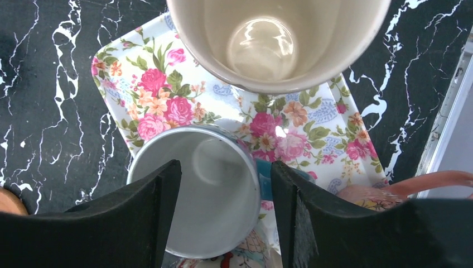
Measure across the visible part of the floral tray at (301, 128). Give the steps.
True span ≈ 26.1 cm
Edges: (92, 73), (363, 124)
Apparent span = √((363 − 92)² + (124 − 73)²) = 276 px
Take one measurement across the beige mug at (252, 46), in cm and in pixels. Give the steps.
True span ≈ 7.3 cm
Edges: (186, 46), (367, 46)
Apparent span = 367 − 186 = 181 px
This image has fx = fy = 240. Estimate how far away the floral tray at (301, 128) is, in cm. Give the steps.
Depth = focal length × true span / apparent span = 240 × 26.1 / 276 = 22.7 cm
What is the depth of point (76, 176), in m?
0.262
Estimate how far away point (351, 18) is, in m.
0.110
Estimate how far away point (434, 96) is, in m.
0.233
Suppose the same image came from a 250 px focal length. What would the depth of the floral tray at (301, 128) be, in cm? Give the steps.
Depth = focal length × true span / apparent span = 250 × 26.1 / 276 = 23.6 cm
